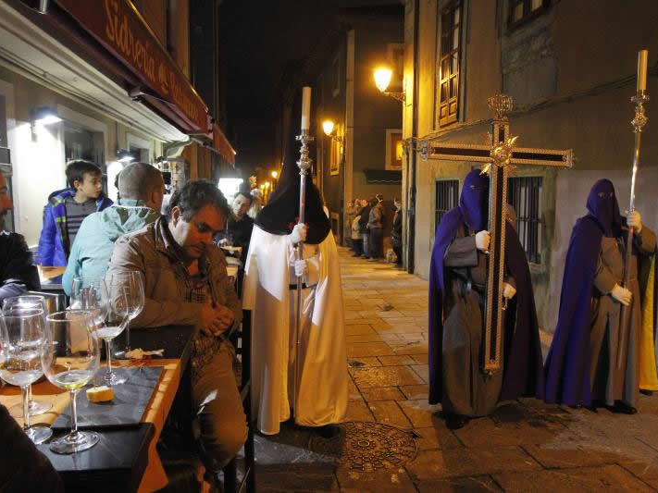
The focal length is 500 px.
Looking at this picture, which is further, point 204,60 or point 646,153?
point 204,60

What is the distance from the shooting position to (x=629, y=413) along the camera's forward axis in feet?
14.2

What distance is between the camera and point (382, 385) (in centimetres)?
498

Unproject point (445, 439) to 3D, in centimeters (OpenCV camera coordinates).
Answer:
(89, 148, 386)

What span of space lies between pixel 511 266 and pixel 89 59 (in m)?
4.14

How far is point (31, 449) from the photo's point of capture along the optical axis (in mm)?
1035

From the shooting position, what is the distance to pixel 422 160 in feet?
38.7

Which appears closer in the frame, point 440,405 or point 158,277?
point 158,277

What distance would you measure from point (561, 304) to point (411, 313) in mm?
3736

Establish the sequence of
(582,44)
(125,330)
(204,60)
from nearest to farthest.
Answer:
(125,330) → (582,44) → (204,60)

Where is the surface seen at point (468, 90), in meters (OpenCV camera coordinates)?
(2.59, -2.90, 9.34)

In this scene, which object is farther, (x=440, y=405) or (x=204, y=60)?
(x=204, y=60)

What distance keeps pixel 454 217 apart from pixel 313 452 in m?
2.17

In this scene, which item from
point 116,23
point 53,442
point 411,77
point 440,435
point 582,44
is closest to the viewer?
point 53,442

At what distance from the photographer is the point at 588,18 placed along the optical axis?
604 centimetres

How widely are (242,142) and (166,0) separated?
2041 inches

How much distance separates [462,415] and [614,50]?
14.5 ft

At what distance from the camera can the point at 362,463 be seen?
349 cm

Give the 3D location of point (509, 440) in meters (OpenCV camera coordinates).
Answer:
(1.37, 1.47, 3.82)

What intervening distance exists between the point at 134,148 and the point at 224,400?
8795mm

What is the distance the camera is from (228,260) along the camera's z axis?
19.4 feet

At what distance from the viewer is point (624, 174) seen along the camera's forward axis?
18.2 ft

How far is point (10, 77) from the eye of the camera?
468 cm
